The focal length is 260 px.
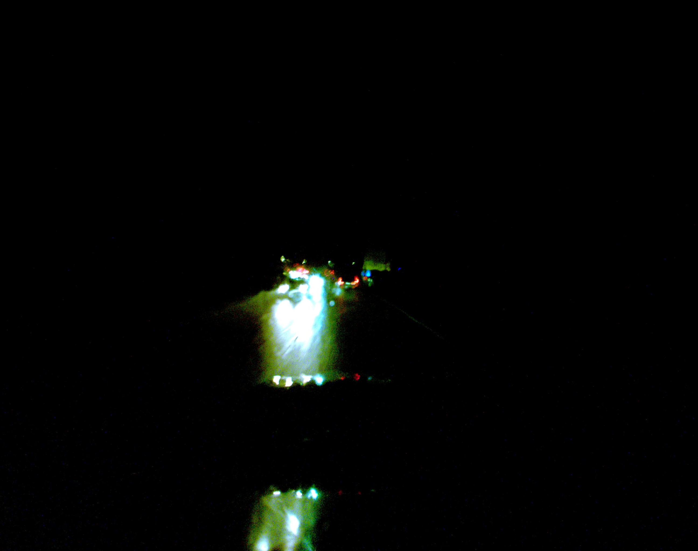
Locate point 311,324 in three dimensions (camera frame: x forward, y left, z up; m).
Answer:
(8.09, 1.31, -1.55)

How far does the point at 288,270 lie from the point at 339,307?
1948 centimetres

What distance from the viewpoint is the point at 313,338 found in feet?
20.8

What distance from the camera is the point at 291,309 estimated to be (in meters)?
11.8

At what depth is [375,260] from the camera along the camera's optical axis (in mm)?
40950

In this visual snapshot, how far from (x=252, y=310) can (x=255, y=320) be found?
280 cm

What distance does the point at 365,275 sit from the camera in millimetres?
40859

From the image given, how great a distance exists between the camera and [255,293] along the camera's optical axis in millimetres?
23275

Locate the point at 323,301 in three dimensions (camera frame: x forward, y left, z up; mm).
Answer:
(15195, 1764, -1558)

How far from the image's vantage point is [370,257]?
40.9m

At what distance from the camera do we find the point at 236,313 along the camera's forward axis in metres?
10.8

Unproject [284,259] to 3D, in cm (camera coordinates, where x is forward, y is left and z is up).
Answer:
(3053, 808, 170)

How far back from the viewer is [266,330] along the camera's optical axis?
7314 mm

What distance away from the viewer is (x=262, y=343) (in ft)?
19.7
